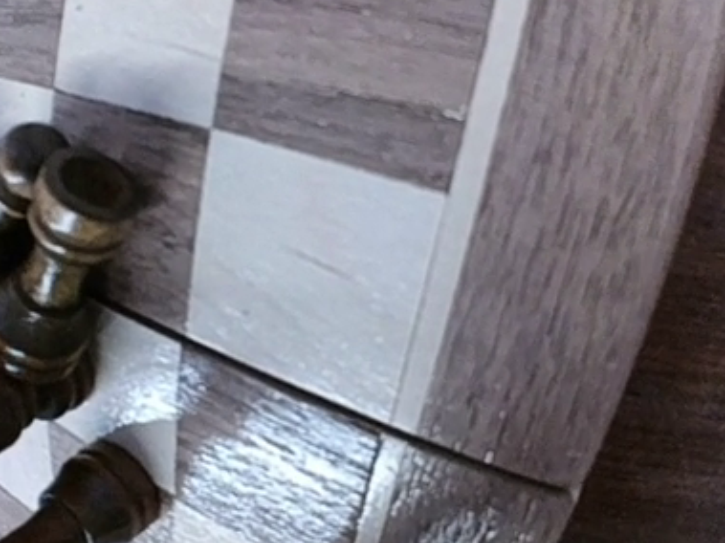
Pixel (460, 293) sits 2.7 in from the camera.
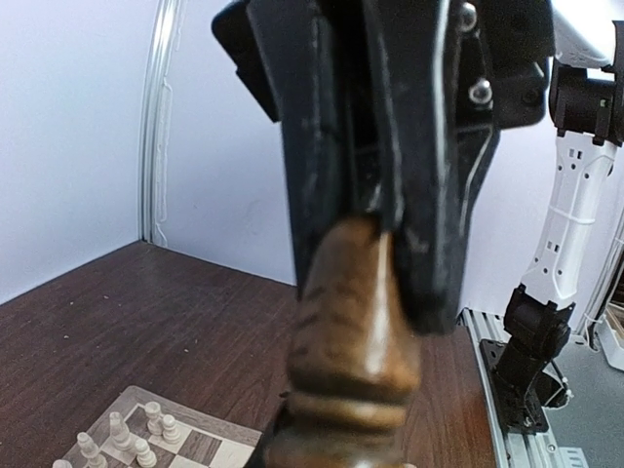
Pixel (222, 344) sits 15.9 in from the camera.
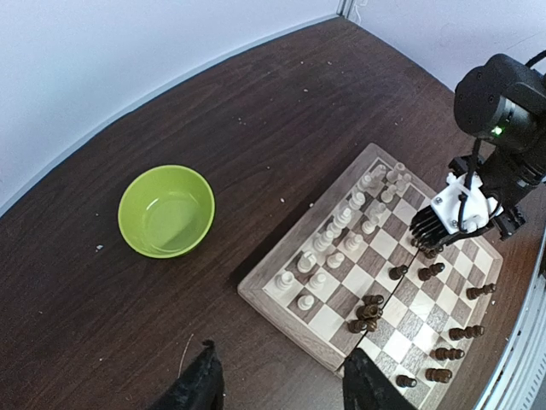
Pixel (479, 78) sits 6.7 in from the camera.
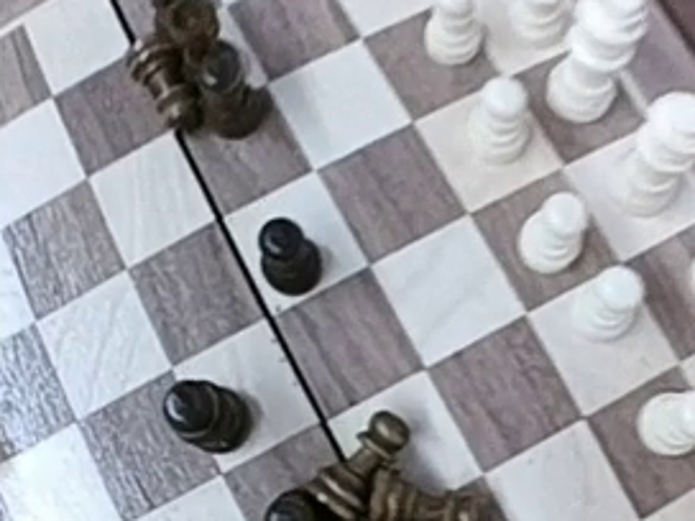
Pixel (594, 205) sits 8.9 in from the camera.
